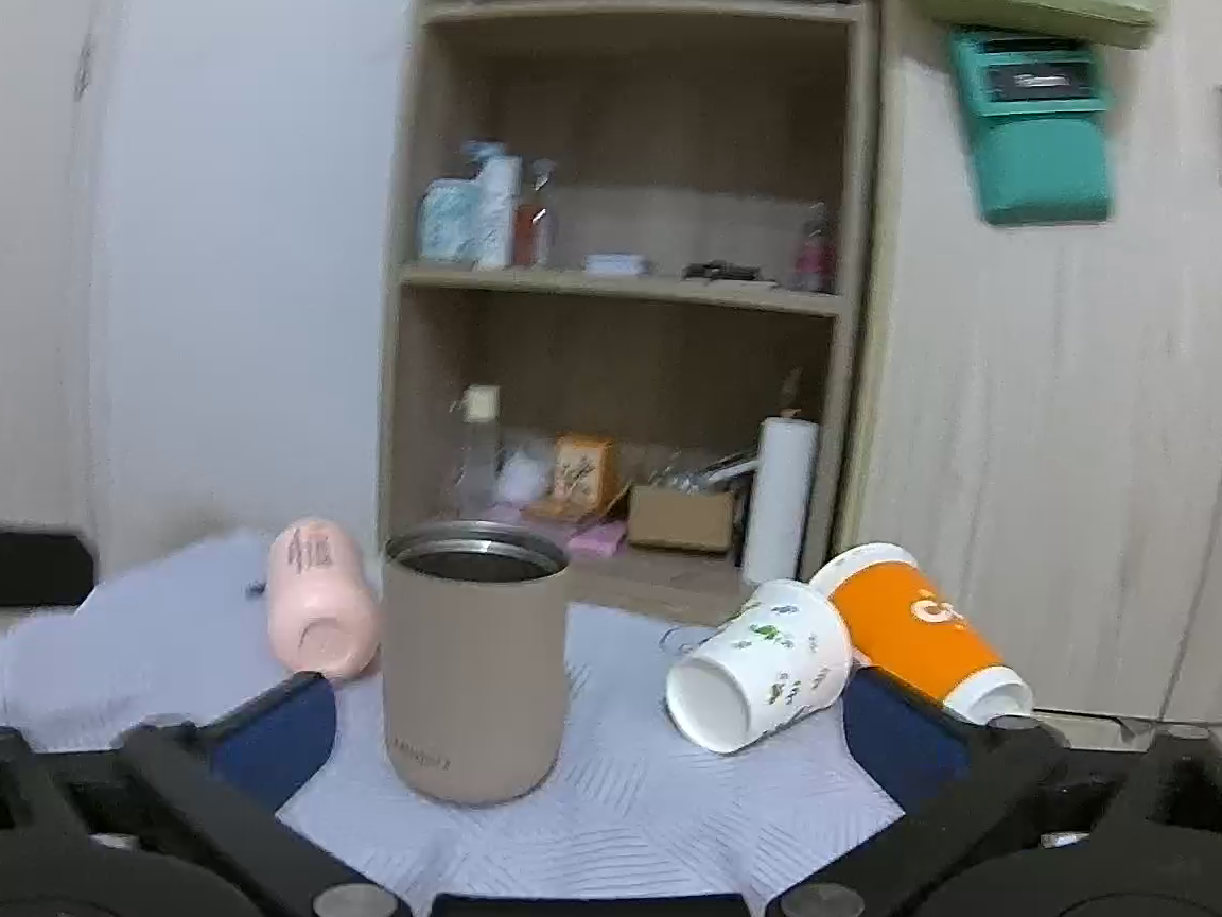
Which way the white paper cup seen at column 777, row 660 moves to reach the taupe tumbler seen at column 476, row 598, left or right in the image: left.
Considering only the image's vertical axis, the way the white paper cup seen at column 777, row 660 lies from the grey patterned cloth seen at column 635, row 813 is up.
From the camera's view, relative to the taupe tumbler seen at column 476, row 598, the orange cup seen at column 894, row 612 is on the right.
Moving the orange cup seen at column 894, row 612 over to the grey patterned cloth seen at column 635, row 813 requires a horizontal shift in the frame to the left.
In image terms, the vertical direction the grey patterned cloth seen at column 635, row 813 must move to reach the orange cup seen at column 894, row 612 is up.
The vertical direction in the picture that takes the grey patterned cloth seen at column 635, row 813 to the taupe tumbler seen at column 476, row 598 is up.
